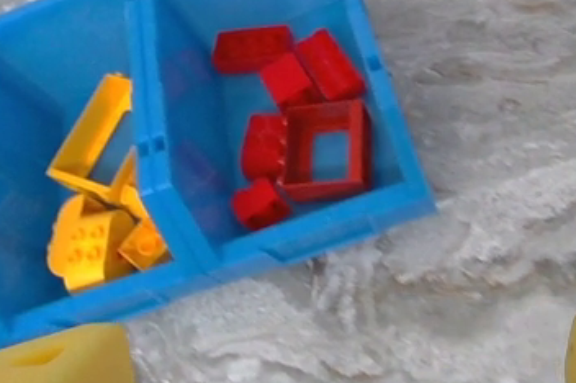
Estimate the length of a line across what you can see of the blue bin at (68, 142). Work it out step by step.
True span ≈ 24.4 cm
Edges: (21, 9), (130, 314)
Span in the image = √((130 − 21)² + (314 − 9)²) = 324 px
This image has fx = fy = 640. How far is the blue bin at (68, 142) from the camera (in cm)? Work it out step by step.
Distance = focal length × true span / span in the image = 640 × 24.4 / 324 = 48.2 cm
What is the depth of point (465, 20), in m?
0.51
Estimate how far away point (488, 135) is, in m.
0.46
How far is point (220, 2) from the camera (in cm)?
51.6
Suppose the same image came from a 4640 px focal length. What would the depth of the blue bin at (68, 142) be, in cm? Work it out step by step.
Distance = focal length × true span / span in the image = 4640 × 24.4 / 324 = 349.4 cm
